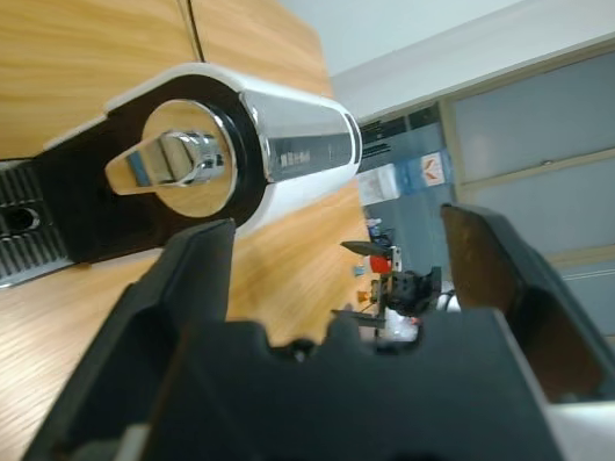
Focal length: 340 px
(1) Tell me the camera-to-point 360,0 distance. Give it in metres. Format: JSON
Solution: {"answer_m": 1.96}
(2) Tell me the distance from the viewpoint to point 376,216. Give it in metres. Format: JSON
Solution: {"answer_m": 2.36}
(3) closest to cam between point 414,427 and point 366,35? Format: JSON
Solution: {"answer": "point 414,427"}
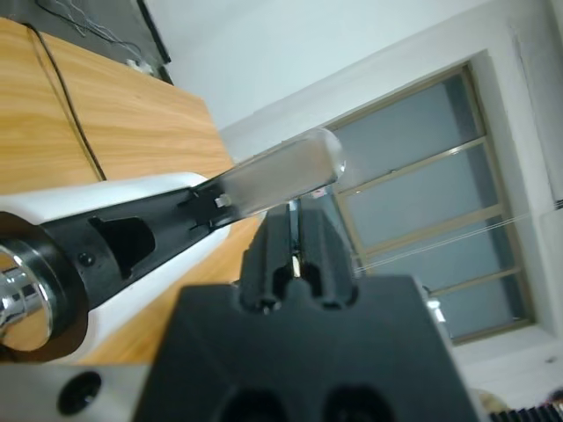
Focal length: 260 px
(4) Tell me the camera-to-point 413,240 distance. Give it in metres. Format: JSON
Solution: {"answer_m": 2.23}
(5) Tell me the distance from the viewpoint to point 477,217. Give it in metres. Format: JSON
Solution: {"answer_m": 2.11}
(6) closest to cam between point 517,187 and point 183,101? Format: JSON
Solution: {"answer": "point 183,101"}
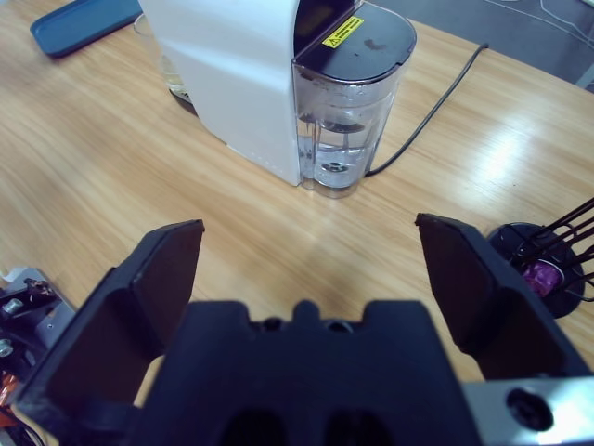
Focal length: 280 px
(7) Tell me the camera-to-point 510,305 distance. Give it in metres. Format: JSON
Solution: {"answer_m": 0.07}
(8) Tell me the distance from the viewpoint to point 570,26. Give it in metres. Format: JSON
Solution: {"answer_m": 1.78}
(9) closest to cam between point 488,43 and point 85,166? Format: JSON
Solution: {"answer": "point 85,166"}
